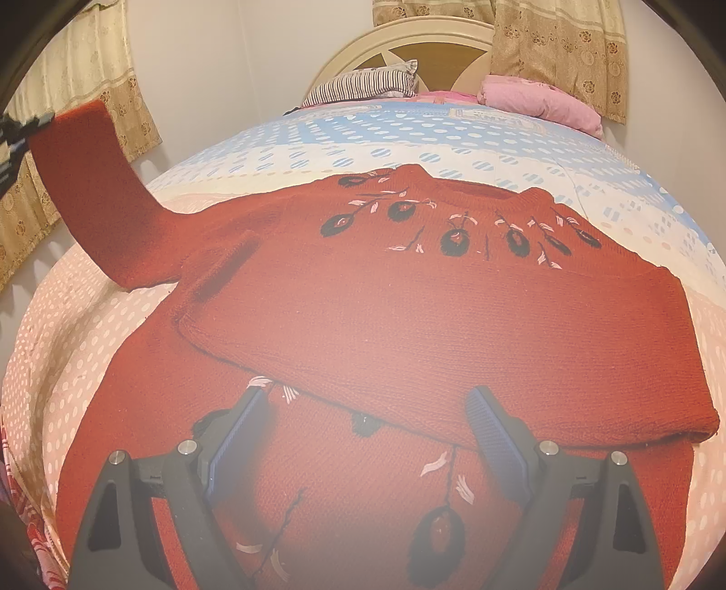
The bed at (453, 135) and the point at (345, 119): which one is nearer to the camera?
the bed at (453, 135)

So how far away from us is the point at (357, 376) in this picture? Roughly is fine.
0.12 m

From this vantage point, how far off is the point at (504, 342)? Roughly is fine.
0.13 m

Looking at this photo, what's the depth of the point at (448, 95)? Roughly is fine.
1.04 m

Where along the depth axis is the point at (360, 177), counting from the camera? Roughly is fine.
0.28 m

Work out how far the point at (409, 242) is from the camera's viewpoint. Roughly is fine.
0.19 m

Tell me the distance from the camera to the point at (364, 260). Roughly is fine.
0.18 m

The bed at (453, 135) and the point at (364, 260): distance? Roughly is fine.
0.43 m

